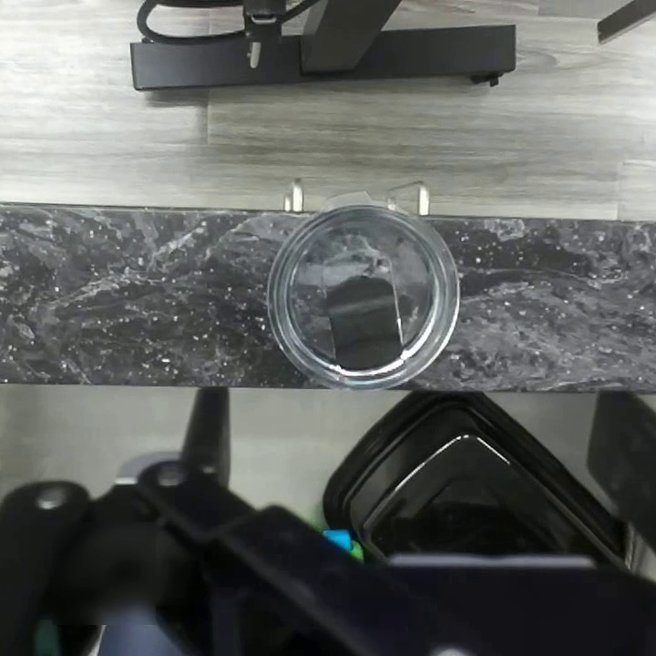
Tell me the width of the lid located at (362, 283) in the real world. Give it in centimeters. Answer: 8.7
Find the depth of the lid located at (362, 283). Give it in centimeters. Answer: 31.1
